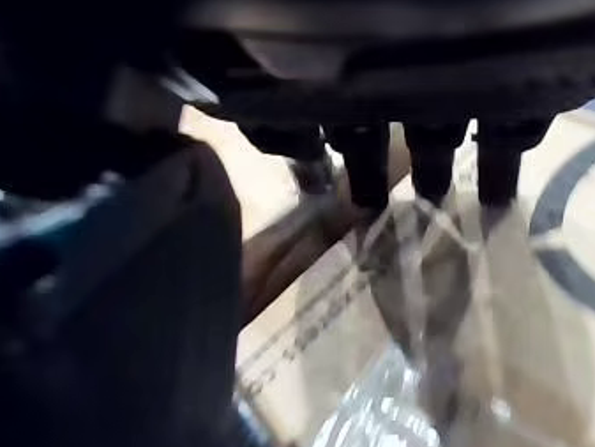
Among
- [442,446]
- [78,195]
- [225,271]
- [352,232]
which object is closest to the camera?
[78,195]

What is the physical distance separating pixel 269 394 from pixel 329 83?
0.369 ft

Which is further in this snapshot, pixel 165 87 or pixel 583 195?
pixel 583 195

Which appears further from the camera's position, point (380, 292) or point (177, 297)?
point (380, 292)

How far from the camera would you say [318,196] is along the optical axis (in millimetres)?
184

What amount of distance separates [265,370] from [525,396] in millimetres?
74

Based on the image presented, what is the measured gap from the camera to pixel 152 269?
63 mm

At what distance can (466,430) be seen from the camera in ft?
0.444

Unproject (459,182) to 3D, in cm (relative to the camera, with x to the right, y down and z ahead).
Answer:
(5.5, -1.3, 17.3)

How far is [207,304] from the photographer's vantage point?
75 mm

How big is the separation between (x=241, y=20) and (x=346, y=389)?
11.7 cm

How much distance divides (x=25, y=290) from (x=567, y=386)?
0.133 meters

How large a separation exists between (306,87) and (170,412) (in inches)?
1.78

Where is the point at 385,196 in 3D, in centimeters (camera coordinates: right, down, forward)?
(3.0, -0.8, 17.3)

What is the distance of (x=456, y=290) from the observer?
0.507ft

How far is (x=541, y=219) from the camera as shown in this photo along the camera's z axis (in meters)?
0.158

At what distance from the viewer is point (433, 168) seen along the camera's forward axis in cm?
14.8

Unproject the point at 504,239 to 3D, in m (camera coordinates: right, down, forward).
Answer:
(0.065, 0.005, 0.159)

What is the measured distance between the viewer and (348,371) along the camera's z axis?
15.1cm

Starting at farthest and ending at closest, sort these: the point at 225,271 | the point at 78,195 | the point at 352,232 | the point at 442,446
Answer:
the point at 352,232 → the point at 442,446 → the point at 225,271 → the point at 78,195

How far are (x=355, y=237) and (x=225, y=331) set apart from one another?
0.325 feet

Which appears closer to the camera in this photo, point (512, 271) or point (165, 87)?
point (165, 87)

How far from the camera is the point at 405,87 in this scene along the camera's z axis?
0.064 m
